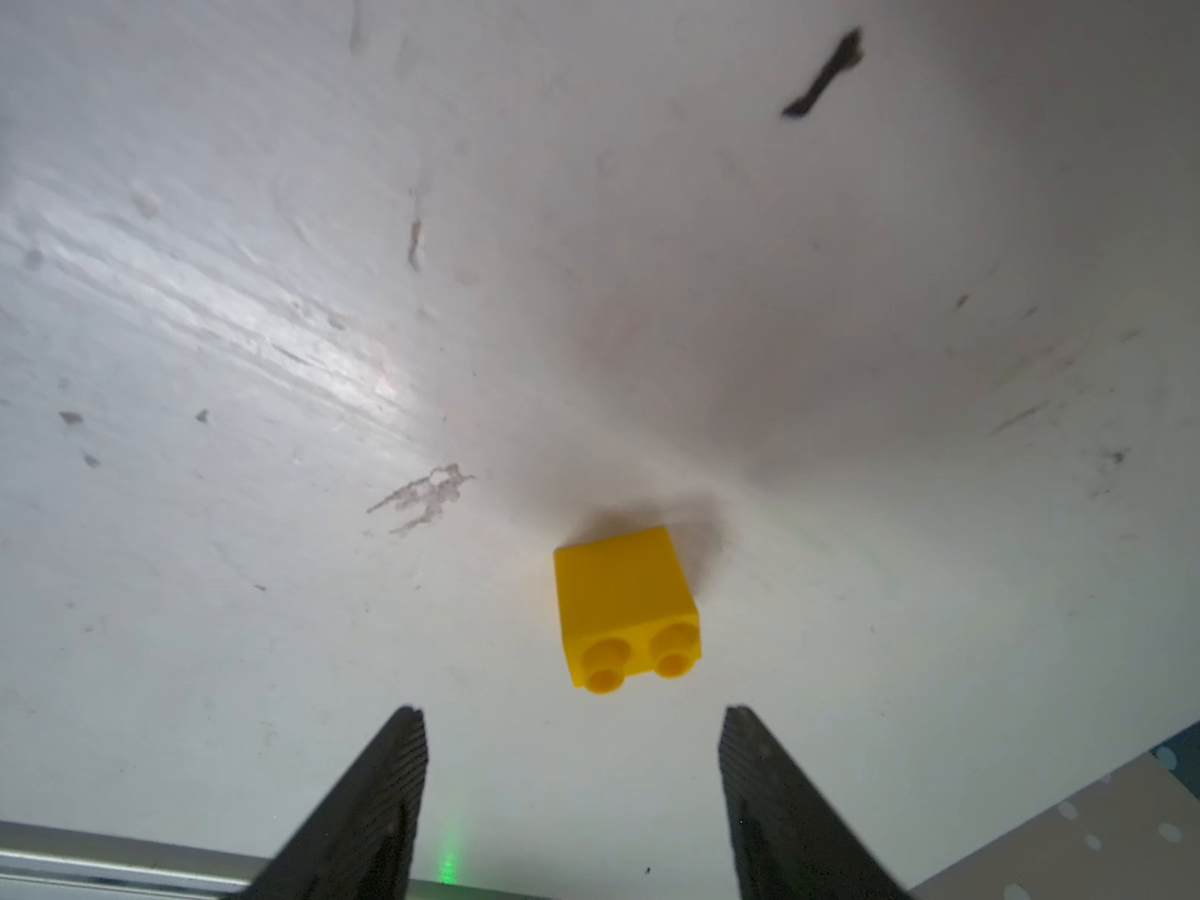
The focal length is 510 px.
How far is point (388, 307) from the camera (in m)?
0.102
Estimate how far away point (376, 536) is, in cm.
13.0
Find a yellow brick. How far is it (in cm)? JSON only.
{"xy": [625, 598], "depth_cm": 12.2}
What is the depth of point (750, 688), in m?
0.181
